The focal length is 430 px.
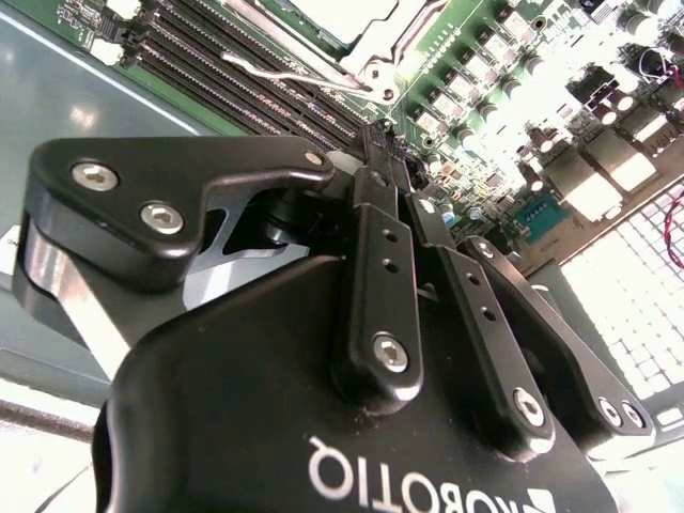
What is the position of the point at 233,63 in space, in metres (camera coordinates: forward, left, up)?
(0.181, 0.046, 0.082)

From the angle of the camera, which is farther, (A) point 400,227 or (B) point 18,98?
(B) point 18,98

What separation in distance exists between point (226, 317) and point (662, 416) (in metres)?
0.161

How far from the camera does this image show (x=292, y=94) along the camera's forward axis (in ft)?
0.624

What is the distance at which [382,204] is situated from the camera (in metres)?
0.124

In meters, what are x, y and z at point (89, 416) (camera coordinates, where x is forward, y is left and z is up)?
(0.088, 0.053, -0.034)

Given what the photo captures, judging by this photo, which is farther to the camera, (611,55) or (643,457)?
(611,55)

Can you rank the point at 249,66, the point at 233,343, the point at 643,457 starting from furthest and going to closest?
the point at 249,66, the point at 643,457, the point at 233,343

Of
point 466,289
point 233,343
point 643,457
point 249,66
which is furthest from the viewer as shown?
point 249,66

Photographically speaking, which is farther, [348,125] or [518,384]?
[348,125]

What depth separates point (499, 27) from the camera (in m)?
0.173

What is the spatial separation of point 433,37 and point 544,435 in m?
0.161

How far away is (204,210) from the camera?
85 millimetres

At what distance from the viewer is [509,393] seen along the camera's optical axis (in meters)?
0.076

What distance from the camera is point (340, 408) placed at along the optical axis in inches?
2.63

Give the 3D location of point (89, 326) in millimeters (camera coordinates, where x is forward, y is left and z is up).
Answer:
(73, 44, -13)

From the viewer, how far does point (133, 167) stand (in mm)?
83

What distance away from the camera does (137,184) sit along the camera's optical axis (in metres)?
0.081

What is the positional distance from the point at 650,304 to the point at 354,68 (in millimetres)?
155

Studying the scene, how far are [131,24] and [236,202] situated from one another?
0.364 ft

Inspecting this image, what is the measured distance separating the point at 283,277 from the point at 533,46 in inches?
6.39

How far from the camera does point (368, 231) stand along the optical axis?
0.101 m
